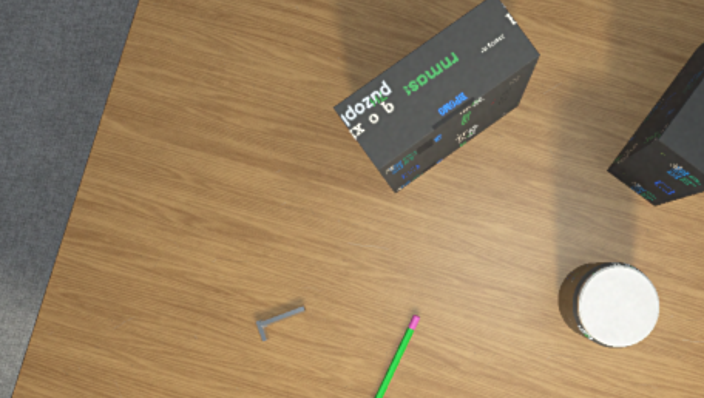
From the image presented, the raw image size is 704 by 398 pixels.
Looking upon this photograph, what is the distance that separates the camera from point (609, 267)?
0.736 meters

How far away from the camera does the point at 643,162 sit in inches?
29.15

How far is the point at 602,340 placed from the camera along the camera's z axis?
0.731m

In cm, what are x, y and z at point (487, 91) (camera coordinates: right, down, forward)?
(10.6, -8.4, 67.0)

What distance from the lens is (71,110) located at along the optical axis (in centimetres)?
173.9

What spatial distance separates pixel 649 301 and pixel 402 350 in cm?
25.9

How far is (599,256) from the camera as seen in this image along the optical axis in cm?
86.2

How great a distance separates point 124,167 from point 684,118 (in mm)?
564

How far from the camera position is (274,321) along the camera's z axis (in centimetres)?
88.7

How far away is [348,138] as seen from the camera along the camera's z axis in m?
0.901

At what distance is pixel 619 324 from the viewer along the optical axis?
73.0 cm

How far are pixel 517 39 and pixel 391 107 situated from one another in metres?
0.113

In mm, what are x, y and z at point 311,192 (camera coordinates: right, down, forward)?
(-41, -7, 901)
